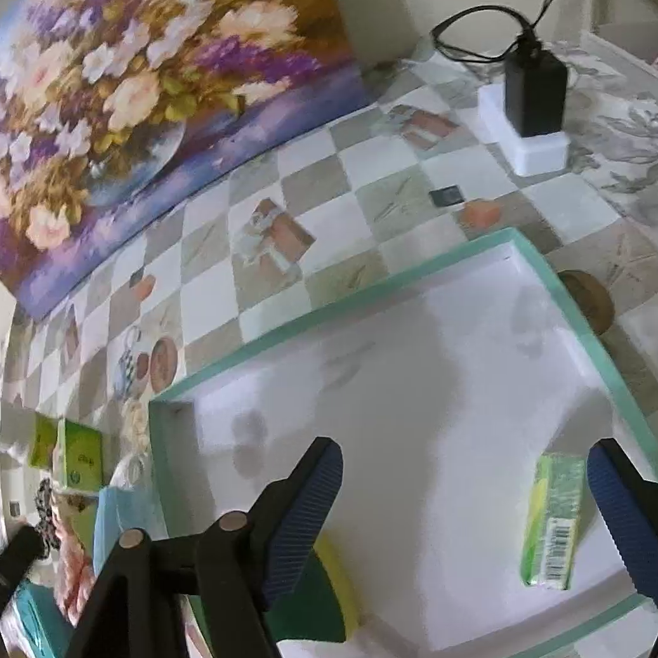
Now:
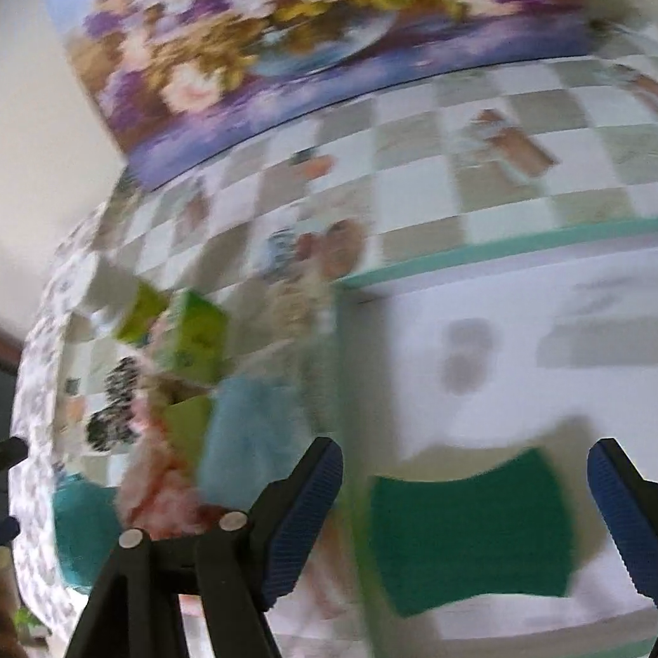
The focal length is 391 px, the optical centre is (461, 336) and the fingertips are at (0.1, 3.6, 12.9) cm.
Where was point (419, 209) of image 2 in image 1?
[211, 316]
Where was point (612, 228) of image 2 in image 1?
[351, 299]
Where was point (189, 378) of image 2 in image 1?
[85, 490]
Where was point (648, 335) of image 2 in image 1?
[394, 396]
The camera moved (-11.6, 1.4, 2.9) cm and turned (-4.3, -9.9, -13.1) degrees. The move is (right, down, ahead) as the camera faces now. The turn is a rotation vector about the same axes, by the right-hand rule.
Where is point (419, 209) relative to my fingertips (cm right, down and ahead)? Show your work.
Match in image 1: (211, 316)
Lens distortion: too large to triangulate
Estimated depth ≈ 27.5 cm
Right of the camera ≈ -3.1 cm
Down from the camera ≈ -9.4 cm
From the fingertips = (right, down, depth) - fingertips = (-3.1, -9.4, 27.5) - (0.1, 3.6, 12.9) = (-3.2, -13.0, 14.6) cm
Between the fingers? no
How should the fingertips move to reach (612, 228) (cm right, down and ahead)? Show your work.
Match in image 1: (351, 299)
Lens distortion: too large to triangulate
Estimated depth ≈ 22.1 cm
Right of the camera ≈ 9.3 cm
Down from the camera ≈ -6.7 cm
From the fingertips = (right, down, depth) - fingertips = (9.3, -6.7, 22.1) - (0.1, 3.6, 12.9) = (9.2, -10.3, 9.2) cm
Between the fingers? no
